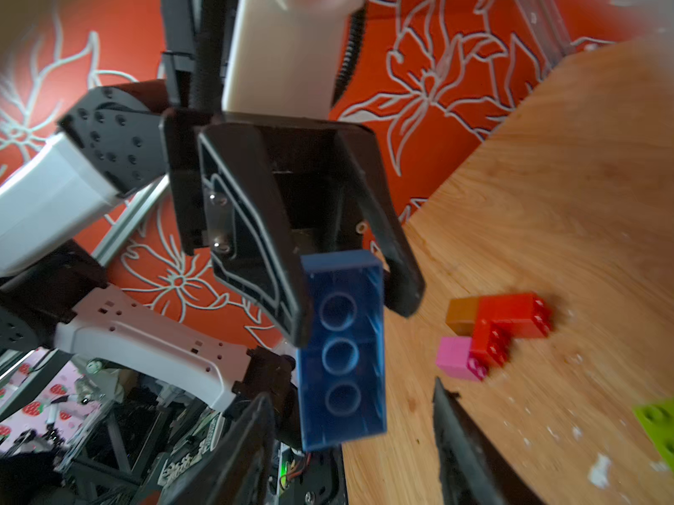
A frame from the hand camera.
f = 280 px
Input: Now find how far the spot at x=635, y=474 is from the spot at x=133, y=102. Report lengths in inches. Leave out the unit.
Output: 16.3
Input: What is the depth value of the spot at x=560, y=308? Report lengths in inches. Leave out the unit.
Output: 10.7
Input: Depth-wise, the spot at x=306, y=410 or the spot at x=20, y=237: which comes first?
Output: spot at x=306, y=410
